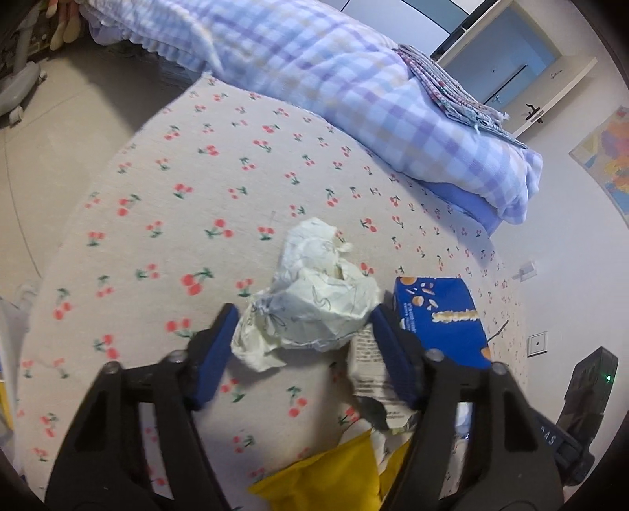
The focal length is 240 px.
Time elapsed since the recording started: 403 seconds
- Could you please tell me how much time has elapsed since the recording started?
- 403 seconds have elapsed since the recording started.
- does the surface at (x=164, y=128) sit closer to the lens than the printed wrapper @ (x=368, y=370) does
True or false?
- False
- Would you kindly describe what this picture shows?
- The picture shows a gripper reaching over a bed towards crumpled paper and some packaging, with checked bedding behind them.
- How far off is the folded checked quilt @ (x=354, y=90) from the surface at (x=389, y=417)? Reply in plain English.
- Around 32.2 centimetres.
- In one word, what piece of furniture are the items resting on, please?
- Bed
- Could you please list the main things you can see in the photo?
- I can see a crumpled white paper, a blue box, a yellow wrapper, a patterned sheet, checked bedding and black gripper fingers.
